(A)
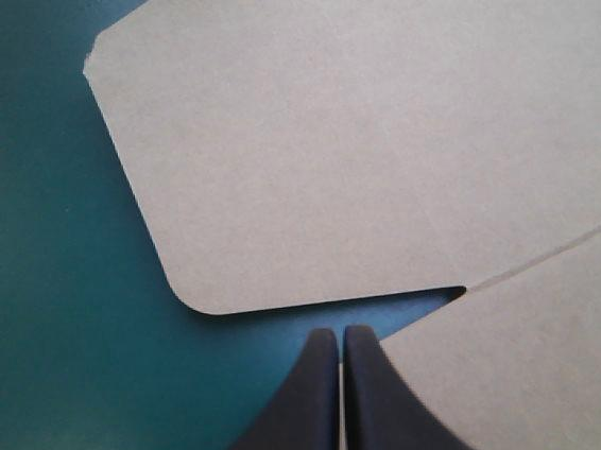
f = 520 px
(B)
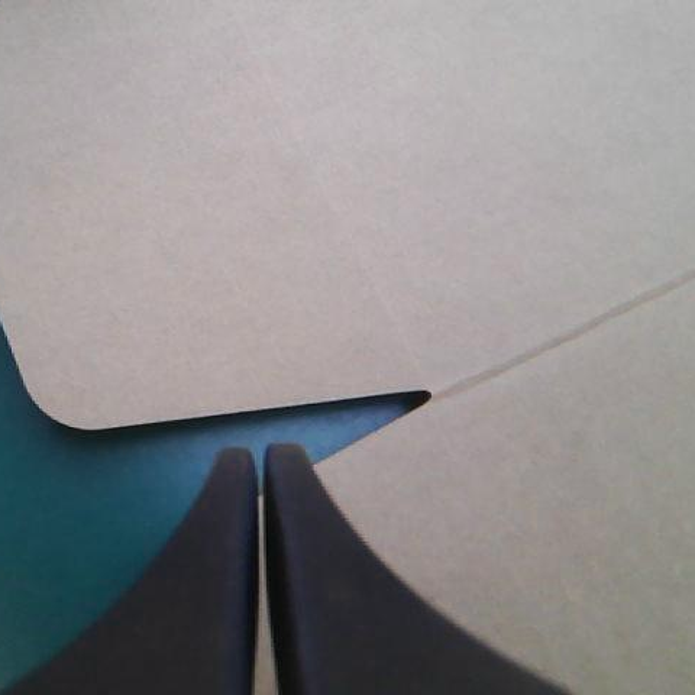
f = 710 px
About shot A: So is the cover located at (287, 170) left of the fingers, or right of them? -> left
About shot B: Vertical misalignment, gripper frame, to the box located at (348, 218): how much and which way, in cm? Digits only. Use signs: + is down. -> -2
